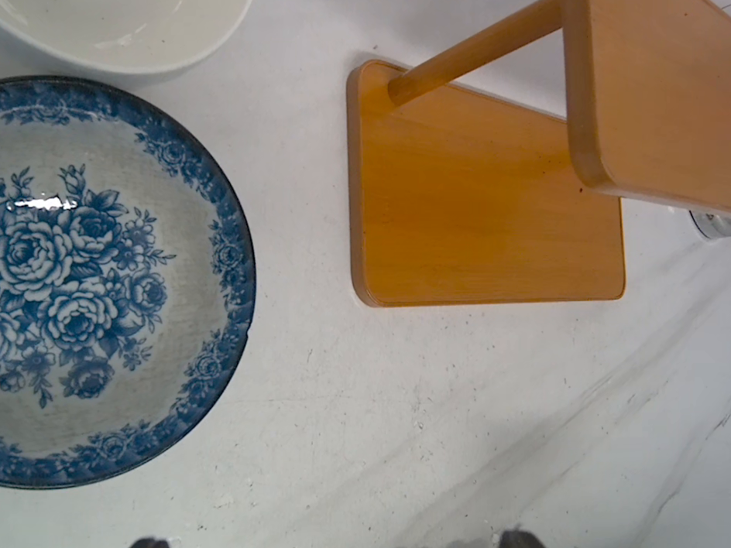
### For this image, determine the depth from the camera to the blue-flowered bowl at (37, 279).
186 mm

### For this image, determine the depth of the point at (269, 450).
260 mm

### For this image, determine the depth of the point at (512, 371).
390 mm

